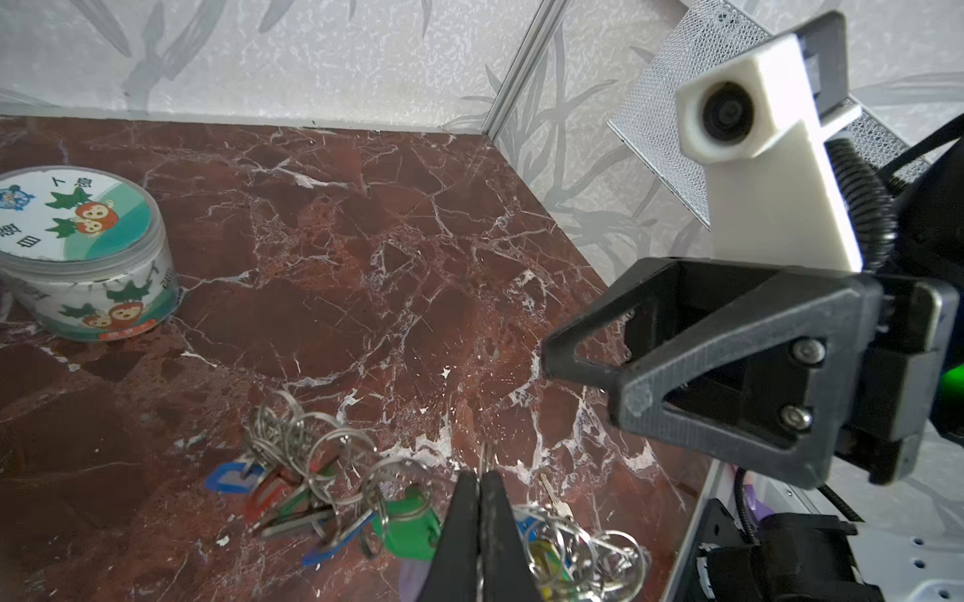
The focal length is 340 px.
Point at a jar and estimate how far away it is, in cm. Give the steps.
Position in the image: (85, 256)
Edge pixels: (89, 168), (89, 340)
Size in the image = 340 - 168 = 172 px
Actual size ~ 11.5 cm
Depth = focal length * actual size / size in the image = 340 * 11.5 / 172 = 22.7 cm
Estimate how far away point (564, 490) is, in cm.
37.4
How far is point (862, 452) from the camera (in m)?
0.12
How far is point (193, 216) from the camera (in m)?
0.34
